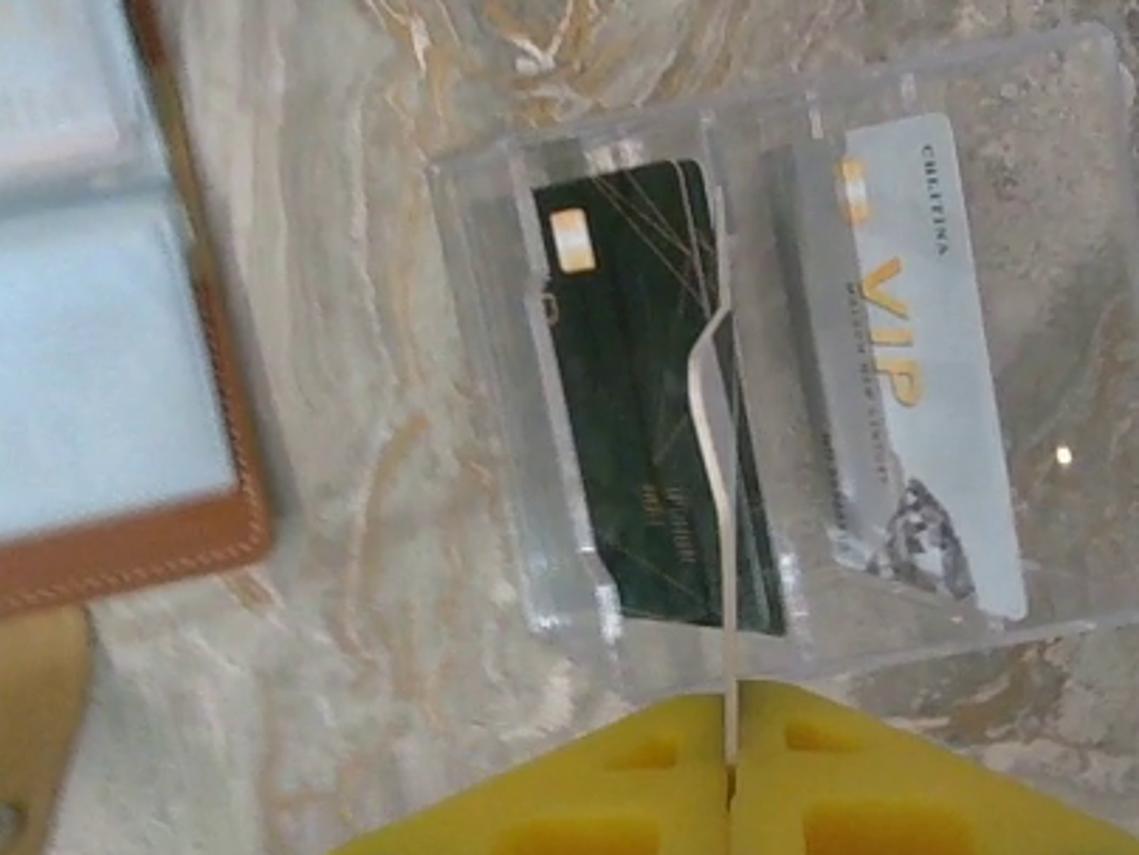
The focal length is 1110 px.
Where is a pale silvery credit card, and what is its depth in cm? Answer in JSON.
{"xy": [889, 306], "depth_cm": 18.8}
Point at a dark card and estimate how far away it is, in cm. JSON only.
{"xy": [627, 235], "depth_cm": 19.3}
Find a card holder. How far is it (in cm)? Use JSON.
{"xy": [29, 421], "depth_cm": 20.8}
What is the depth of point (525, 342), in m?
0.231
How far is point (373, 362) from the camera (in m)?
0.228
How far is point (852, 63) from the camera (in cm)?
23.7
